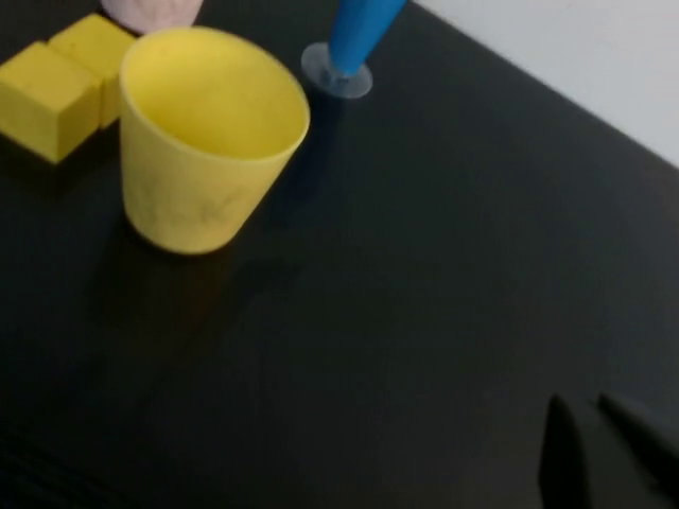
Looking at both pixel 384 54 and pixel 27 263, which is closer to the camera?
pixel 27 263

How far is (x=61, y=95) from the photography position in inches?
12.94

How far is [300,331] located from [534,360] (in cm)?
15.6

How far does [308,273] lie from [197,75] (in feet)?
0.406

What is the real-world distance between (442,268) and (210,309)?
6.32 inches

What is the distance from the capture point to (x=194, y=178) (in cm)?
28.3

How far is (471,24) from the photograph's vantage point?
0.595 metres

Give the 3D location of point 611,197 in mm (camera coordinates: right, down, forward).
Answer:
(234, -53, 538)

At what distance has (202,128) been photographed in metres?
0.347

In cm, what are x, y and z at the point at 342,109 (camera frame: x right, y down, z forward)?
(0.8, -11.0, 46.4)

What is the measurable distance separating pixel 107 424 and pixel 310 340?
112 mm

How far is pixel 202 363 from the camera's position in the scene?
316mm

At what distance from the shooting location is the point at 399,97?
500 mm

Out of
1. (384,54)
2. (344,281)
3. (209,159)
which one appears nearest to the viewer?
(209,159)

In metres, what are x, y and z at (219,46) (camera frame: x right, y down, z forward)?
(-0.054, -0.104, 0.311)

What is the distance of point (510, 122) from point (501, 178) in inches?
2.94

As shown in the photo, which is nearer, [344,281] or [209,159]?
[209,159]

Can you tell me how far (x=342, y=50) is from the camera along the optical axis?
1.498 ft

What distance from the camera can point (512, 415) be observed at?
375 mm

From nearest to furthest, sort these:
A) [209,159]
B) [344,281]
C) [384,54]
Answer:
[209,159]
[344,281]
[384,54]

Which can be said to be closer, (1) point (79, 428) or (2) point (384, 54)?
(1) point (79, 428)

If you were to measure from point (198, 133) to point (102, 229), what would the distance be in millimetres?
73

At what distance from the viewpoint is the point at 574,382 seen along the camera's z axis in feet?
1.336
